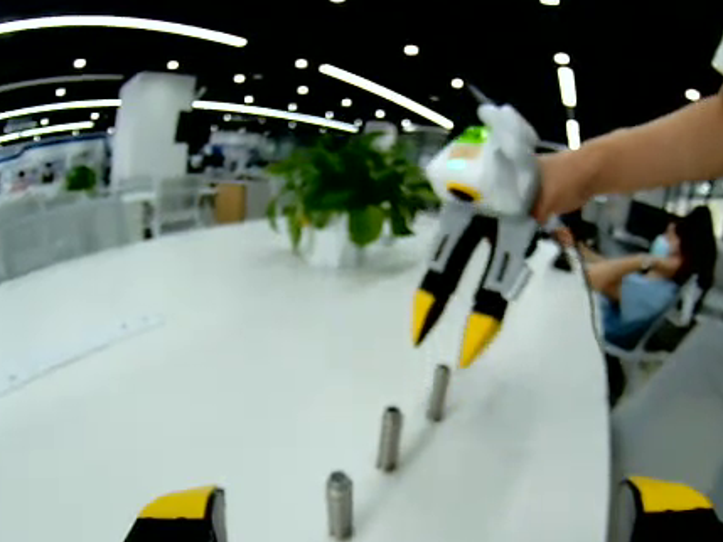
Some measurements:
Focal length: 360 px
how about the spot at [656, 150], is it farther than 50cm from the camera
No
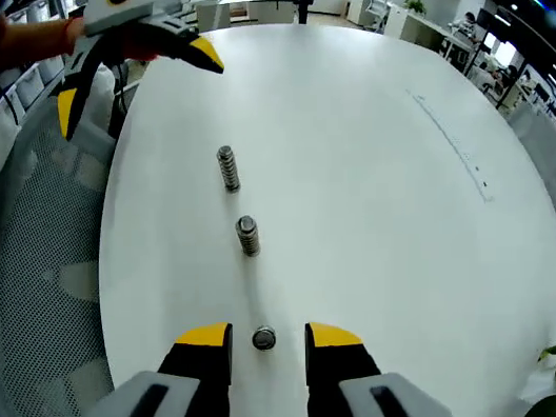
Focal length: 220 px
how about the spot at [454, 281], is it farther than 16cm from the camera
Yes
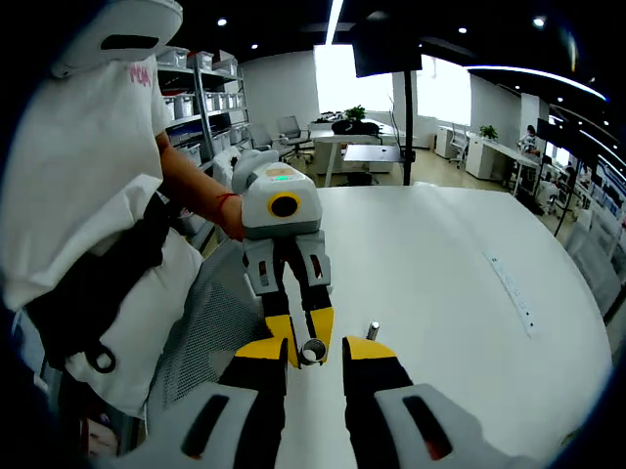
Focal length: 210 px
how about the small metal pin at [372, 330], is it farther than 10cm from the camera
Yes
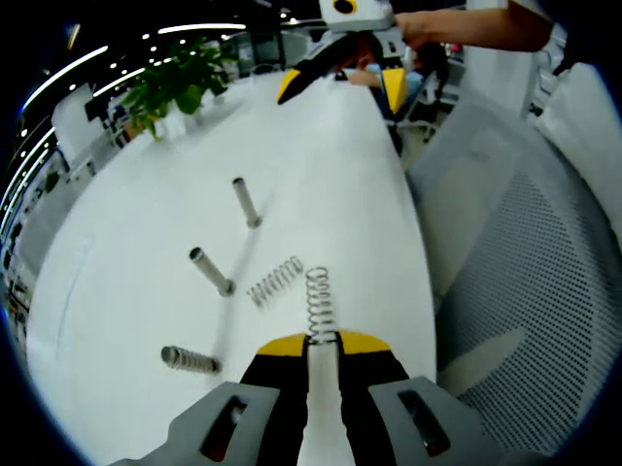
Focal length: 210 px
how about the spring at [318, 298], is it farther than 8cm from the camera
Yes
